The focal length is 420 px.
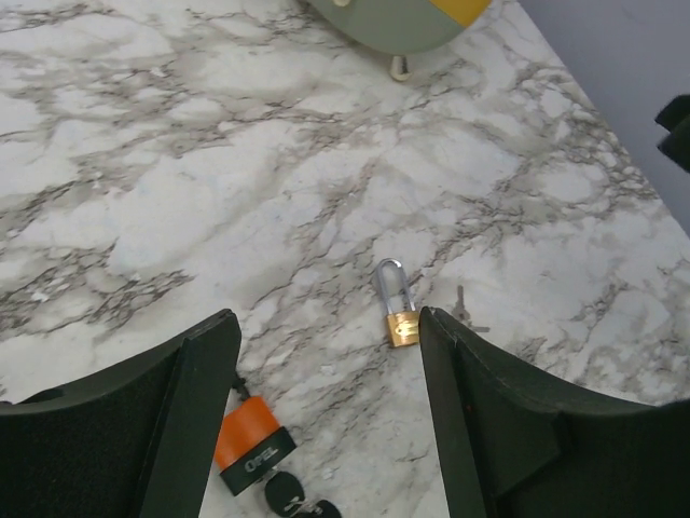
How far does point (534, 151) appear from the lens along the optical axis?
0.478 m

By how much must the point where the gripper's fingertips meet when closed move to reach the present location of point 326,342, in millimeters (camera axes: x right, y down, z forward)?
(-10, 39, 164)

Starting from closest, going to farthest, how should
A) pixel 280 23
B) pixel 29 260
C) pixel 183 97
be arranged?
pixel 29 260
pixel 183 97
pixel 280 23

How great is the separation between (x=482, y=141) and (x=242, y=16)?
27.5 centimetres

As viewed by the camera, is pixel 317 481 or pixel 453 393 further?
pixel 317 481

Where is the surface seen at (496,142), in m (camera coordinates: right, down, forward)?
(0.162, -0.133, 0.461)

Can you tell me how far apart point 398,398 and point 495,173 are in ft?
0.857

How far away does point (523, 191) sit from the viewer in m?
0.447

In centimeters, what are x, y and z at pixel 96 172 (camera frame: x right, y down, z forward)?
(-18.3, -6.7, 30.3)

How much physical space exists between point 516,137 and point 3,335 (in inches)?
19.44

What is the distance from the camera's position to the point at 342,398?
301 millimetres

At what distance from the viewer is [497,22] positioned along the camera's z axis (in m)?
0.555

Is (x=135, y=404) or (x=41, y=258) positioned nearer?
(x=135, y=404)

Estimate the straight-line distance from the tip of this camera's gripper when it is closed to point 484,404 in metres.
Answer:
0.076

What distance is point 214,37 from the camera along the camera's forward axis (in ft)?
1.265

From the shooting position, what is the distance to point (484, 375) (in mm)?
86

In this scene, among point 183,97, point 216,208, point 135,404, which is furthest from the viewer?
point 183,97

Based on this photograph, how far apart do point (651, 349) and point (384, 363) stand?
0.298 metres

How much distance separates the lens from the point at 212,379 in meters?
0.119

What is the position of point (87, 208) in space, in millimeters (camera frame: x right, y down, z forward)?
(-182, -39, 291)

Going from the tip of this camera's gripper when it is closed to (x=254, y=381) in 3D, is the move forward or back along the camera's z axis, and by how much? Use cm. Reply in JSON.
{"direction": "forward", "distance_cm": 13.7}

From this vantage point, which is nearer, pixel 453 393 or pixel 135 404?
pixel 135 404

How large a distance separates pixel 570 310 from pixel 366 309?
214 mm

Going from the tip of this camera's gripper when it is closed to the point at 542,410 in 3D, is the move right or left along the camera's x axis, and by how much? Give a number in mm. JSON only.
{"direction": "right", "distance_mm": 35}

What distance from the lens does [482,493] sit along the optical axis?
84 millimetres

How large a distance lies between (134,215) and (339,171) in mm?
170

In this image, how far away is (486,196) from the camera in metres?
0.425
